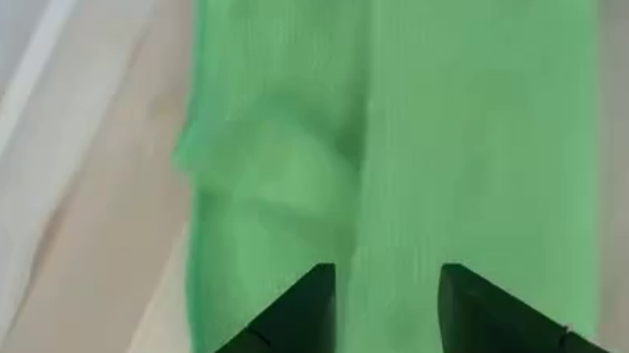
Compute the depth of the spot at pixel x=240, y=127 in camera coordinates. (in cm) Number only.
18.3
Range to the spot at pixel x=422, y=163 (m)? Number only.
0.167
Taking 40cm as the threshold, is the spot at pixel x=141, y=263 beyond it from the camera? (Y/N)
N.
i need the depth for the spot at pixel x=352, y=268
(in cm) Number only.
16.6
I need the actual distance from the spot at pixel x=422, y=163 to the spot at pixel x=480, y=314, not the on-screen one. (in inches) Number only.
3.7
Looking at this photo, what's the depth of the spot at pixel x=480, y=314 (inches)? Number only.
3.1
